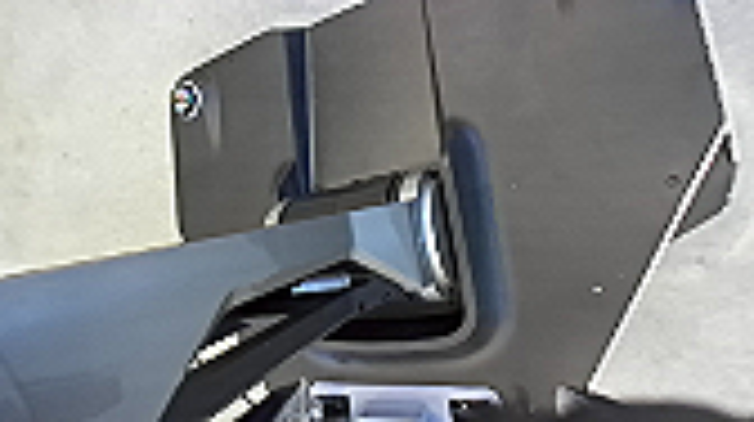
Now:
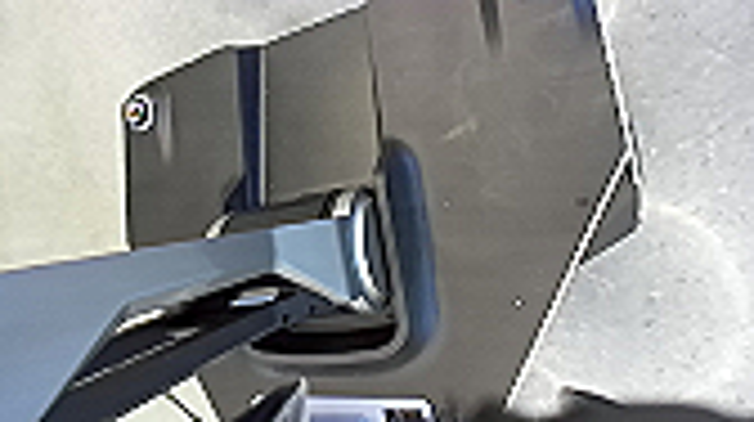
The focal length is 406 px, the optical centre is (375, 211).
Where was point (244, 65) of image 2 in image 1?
[292, 47]
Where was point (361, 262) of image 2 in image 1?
[431, 248]
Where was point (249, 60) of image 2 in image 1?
[295, 42]
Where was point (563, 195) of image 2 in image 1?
[648, 172]
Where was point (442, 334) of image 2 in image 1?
[513, 321]
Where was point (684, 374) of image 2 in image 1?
out of view
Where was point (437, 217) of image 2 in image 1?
[505, 199]
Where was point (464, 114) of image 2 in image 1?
[534, 89]
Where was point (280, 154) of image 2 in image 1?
[331, 138]
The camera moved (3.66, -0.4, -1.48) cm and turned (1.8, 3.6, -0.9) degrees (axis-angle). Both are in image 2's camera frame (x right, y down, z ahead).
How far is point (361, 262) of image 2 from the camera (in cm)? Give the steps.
Same point in image 1: (431, 248)
Lens distortion: small
With the camera's turn undone = (431, 248) rotated by (-1.8, -3.6, 0.9) degrees = (405, 261)
Disparity in x = 405 - 361 = 44 px
Pixels from centre = 405 - 375 = 30 px
Depth = (focal length * move right - pixels from centre * move ahead) / disparity = (406 * 3.66 - 30 * (-1.48)) / 44 = (1485.96 - (-44.4)) / 44 = 1530.36 / 44 = 34.8 cm
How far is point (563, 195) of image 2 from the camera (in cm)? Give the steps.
Same point in image 1: (648, 172)
Lens distortion: small
With the camera's turn undone = (648, 172) rotated by (-1.8, -3.6, 0.9) degrees = (612, 190)
Disparity in x = 612 - 563 = 49 px
Pixels from centre = 612 - 375 = 237 px
Depth = (focal length * move right - pixels from centre * move ahead) / disparity = (406 * 3.66 - 237 * (-1.48)) / 49 = (1485.96 - (-350.76)) / 49 = 1836.72 / 49 = 37.5 cm
